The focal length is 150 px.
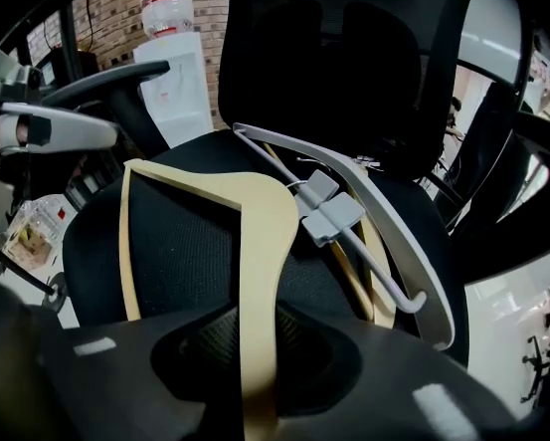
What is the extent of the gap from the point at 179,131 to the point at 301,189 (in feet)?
2.509

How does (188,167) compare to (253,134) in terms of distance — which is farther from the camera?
(253,134)

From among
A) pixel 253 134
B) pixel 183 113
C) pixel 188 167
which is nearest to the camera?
pixel 188 167

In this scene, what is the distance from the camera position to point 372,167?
0.823ft

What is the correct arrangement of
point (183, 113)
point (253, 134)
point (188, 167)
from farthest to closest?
1. point (183, 113)
2. point (253, 134)
3. point (188, 167)

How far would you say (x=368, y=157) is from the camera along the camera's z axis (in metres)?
0.265

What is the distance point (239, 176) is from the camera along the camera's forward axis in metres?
0.142

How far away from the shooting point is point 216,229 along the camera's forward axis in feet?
0.429

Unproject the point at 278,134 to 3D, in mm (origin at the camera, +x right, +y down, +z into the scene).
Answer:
(9, -157, 257)

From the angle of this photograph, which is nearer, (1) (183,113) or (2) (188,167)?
(2) (188,167)

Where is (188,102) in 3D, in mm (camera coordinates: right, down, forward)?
(-384, -553, 527)

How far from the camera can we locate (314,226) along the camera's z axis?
12.7cm

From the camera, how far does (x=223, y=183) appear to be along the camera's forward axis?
0.452ft

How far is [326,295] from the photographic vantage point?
112 mm

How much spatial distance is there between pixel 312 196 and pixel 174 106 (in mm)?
800

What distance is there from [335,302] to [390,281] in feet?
0.162

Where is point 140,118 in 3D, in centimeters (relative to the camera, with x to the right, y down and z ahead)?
(-22.6, -18.0, 17.4)

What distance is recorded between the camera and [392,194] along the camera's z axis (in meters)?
0.201

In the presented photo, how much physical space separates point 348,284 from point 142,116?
0.378 metres

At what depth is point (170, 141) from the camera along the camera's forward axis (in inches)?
23.15

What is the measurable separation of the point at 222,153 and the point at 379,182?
0.264 m

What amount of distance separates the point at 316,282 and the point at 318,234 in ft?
0.131
